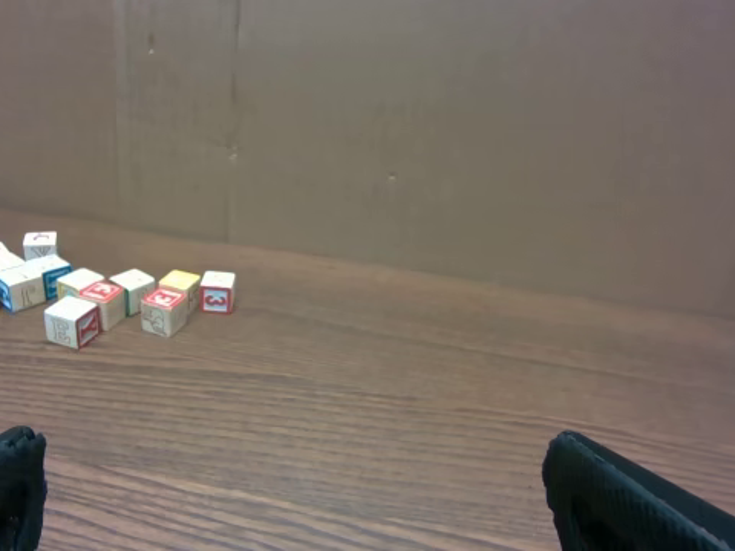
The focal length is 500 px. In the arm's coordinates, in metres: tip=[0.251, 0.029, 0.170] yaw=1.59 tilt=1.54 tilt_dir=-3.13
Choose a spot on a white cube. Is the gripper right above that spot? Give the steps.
White cube: at (72, 326)
Spot straight below the gripper: below the image
Offset right in the image ≈ -0.173 m
Offset up in the image ≈ 0.265 m
Image right, in the arm's axes = (cos(yaw), sin(yaw)) = (cos(1.59), sin(1.59)) = (-0.019, 1.000)
Image up, in the arm's axes = (-sin(yaw), cos(yaw)) = (-1.000, -0.019)
Move = offset right · image right + offset up · image up = -0.173 · (-0.019, 1.000) + 0.265 · (-1.000, -0.019) = (-0.262, -0.178) m
New position = tip + move = (0.251, 0.029) + (-0.262, -0.178) = (-0.011, -0.149) m
Length of the move = √((-0.262)² + (-0.178)²) = 0.317 m
Lined up (within 0.02 m)? 0.317 ≥ 0.02, so no
